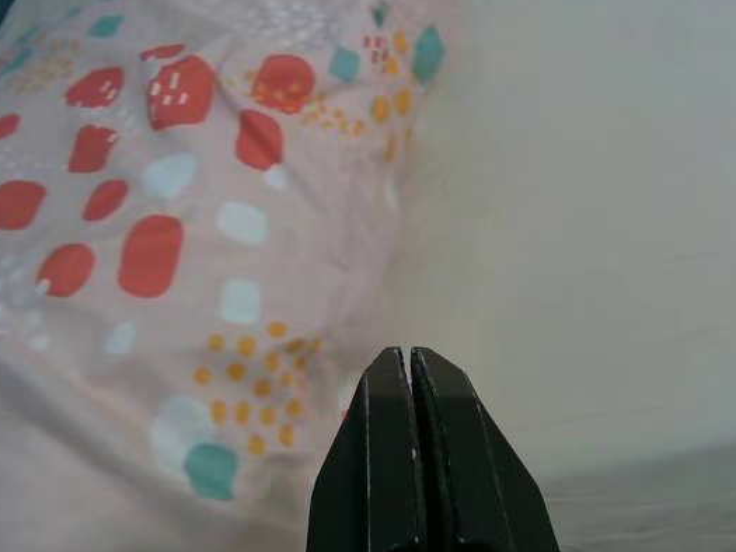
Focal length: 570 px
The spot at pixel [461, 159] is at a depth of 14in.
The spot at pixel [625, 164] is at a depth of 14in.
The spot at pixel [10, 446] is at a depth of 8in.
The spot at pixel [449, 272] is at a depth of 12in.
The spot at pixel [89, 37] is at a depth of 13in.
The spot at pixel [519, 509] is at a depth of 3in.
